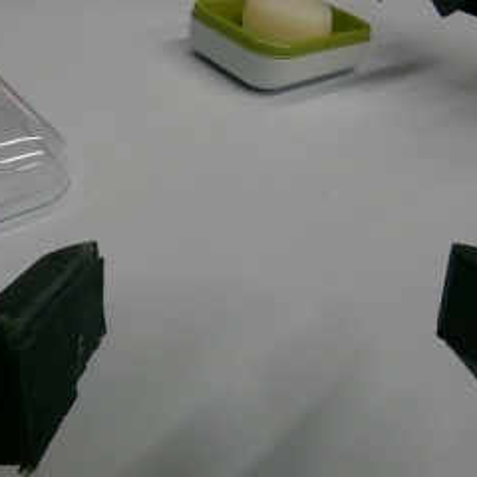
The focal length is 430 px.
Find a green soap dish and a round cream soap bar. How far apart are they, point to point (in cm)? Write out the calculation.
Green soap dish: at (271, 64), depth: about 29.2 cm
Round cream soap bar: at (285, 20), depth: about 30.4 cm
Difference in the image plane: about 3.8 cm
Depth difference = 30.4 - 29.2 = 1.2 cm
Straight-line distance = sqrt(difference in the image plane^2 + depth difference^2) = sqrt(3.8^2 + 1.2^2) = 4.0 cm
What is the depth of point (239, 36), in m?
0.291
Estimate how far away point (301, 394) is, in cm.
15.5
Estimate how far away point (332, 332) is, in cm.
17.7
